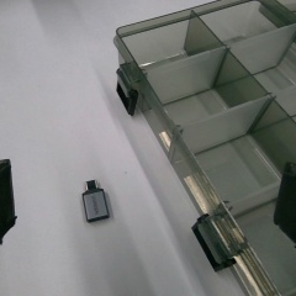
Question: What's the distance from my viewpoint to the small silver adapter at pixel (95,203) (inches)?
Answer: The camera is 6.5 in from the small silver adapter at pixel (95,203).

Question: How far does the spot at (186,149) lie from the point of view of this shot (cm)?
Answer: Close to 15.0 cm.

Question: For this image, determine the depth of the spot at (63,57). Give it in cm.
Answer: Maybe 24.1 cm.

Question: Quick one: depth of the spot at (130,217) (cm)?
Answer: It's about 16.9 cm away.

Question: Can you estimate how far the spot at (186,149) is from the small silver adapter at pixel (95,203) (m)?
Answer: roughly 0.066 m

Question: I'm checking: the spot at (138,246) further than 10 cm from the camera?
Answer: yes

